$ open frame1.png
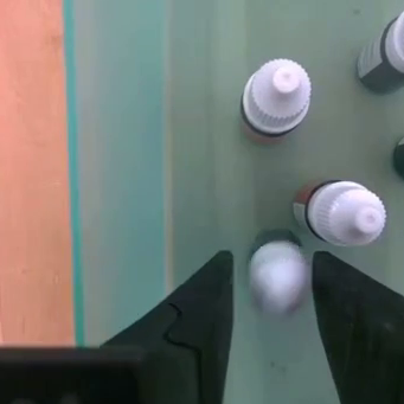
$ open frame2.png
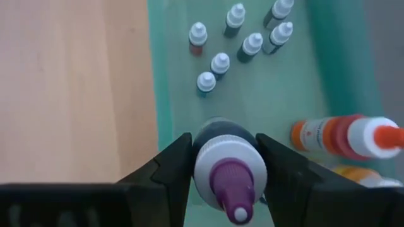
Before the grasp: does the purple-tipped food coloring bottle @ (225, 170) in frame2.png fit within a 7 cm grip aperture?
yes

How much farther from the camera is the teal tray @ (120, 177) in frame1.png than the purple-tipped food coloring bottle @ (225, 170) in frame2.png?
6.3 cm

